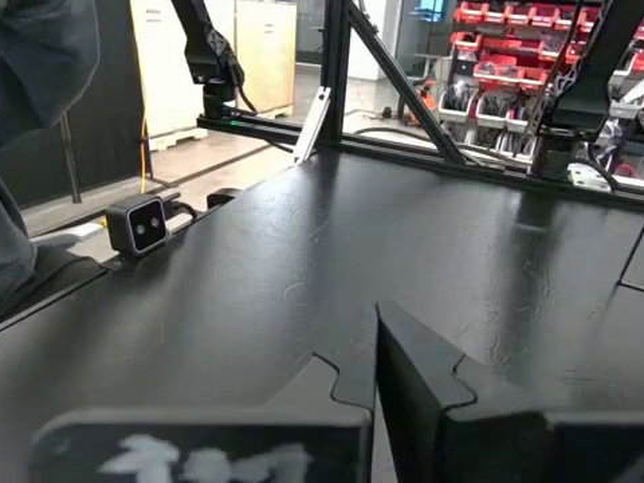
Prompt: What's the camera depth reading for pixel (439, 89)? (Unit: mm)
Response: 2189 mm.

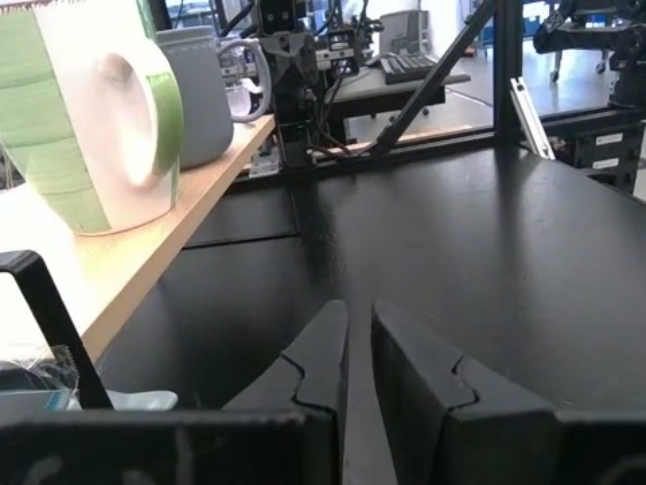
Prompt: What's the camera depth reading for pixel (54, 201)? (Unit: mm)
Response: 201 mm.

